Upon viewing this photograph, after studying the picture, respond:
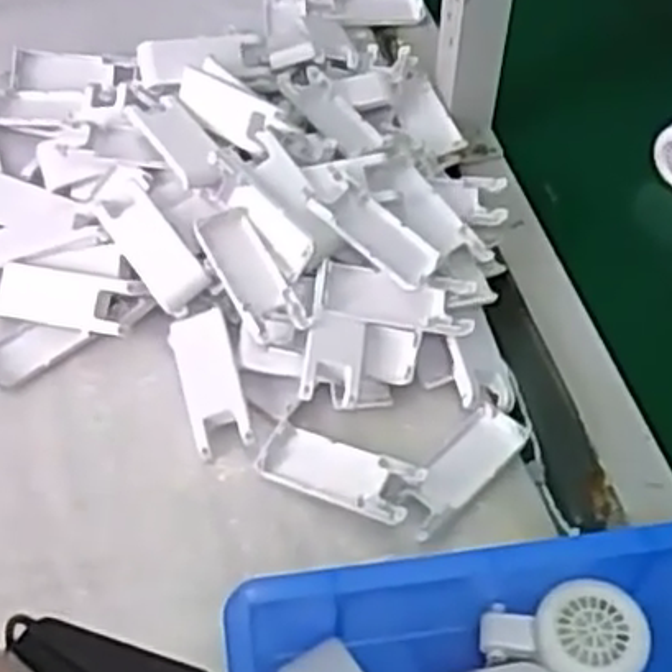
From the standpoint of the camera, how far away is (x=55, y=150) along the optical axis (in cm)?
75.4

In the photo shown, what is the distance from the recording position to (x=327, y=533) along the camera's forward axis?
2.077ft

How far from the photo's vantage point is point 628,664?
0.529 metres

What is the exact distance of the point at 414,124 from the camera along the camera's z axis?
2.639ft

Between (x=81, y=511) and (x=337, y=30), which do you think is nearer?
(x=81, y=511)

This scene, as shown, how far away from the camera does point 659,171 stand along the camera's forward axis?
80.4 cm

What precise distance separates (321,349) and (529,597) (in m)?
0.211

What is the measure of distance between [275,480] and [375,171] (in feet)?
0.772

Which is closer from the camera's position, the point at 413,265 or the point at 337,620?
the point at 337,620

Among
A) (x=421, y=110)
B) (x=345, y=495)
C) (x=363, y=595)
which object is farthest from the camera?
(x=421, y=110)

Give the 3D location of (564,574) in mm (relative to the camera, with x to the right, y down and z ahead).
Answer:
(120, 125, 549)

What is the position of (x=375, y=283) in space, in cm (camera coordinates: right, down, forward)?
(2.6, -3.6, 68.8)

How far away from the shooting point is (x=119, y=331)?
70.5 centimetres

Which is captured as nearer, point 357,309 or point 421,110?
point 357,309

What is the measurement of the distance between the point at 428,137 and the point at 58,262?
29.8 cm

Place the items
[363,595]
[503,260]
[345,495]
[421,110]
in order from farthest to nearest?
[421,110], [503,260], [345,495], [363,595]

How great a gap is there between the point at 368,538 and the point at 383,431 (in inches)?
3.00

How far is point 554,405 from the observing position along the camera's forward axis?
0.683 m

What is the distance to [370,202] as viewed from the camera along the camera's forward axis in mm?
708

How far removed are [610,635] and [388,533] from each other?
14.5 centimetres

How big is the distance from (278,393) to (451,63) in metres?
0.302

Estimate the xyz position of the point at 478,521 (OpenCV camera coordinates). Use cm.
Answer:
(8.6, 11.2, 63.0)

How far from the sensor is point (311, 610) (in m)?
0.548
